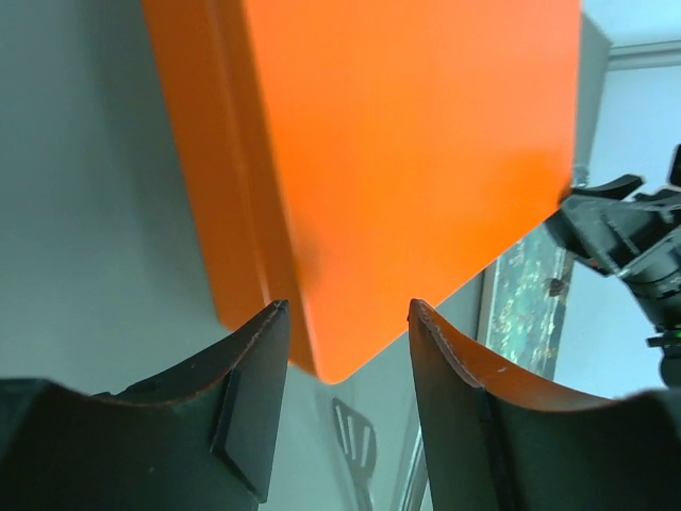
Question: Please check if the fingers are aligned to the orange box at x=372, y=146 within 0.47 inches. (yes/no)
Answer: No

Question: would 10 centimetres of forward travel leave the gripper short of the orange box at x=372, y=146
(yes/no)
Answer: No

